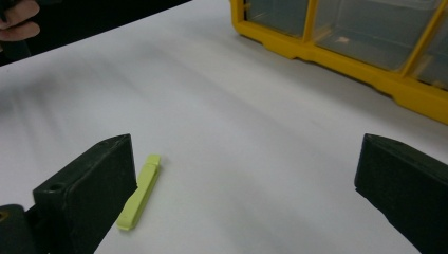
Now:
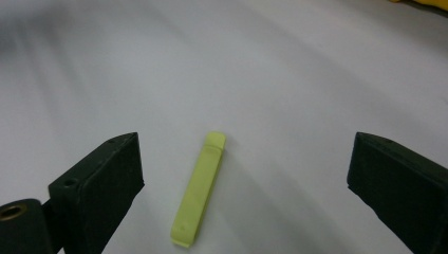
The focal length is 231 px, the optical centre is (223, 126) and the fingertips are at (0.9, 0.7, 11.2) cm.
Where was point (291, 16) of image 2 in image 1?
[221, 73]
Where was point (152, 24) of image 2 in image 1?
[120, 86]
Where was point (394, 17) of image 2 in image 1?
[289, 70]
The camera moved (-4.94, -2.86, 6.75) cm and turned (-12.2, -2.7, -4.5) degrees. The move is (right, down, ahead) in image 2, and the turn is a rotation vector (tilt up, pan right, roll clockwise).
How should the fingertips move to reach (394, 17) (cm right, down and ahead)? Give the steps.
Match in image 1: (289, 70)
Lens distortion: small
With the camera's turn undone = (289, 70) rotated by (12.2, 2.7, 4.5) degrees = (313, 19)
Parallax in x = 313 - 394 = -81 px
Pixels from centre = 313 - 223 = 90 px
Depth = (focal length · move right - pixels from centre · move ahead) / parallax = (231 · (-4.94) - 90 · 6.75) / (-81) = (-1141.14 - 607.5) / (-81) = -1748.64 / (-81) = 21.6 cm
Right of the camera ≈ 16.2 cm
Down from the camera ≈ -10.3 cm
From the fingertips = (right, down, depth) - fingertips = (16.2, -10.3, 21.6) - (0.9, 0.7, 11.2) = (15.3, -11.0, 10.4) cm
If I closed now, would that point be between the fingertips? no
